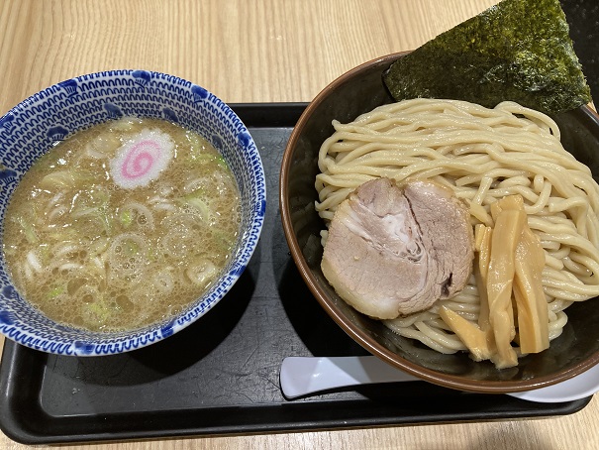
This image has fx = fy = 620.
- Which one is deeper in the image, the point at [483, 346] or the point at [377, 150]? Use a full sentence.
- In terms of distance to the camera, between the point at [377, 150] and the point at [483, 346] the larger belongs to the point at [377, 150].
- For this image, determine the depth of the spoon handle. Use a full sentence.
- Measured from the camera, the spoon handle is 0.386 m away.
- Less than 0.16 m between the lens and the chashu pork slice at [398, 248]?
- no
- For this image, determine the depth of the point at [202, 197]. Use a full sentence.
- The z-distance from the camera to the point at [202, 197] is 0.393 m.
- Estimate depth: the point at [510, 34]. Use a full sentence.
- The point at [510, 34] is at a depth of 0.398 m.
